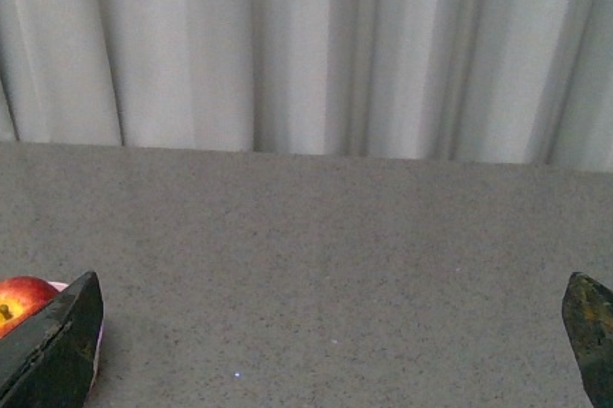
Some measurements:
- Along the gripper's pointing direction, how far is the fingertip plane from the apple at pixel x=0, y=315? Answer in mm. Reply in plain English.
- That'd be 189 mm.
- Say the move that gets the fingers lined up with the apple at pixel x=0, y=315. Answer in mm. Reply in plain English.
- 188 mm left and 201 mm down, then it's aligned.
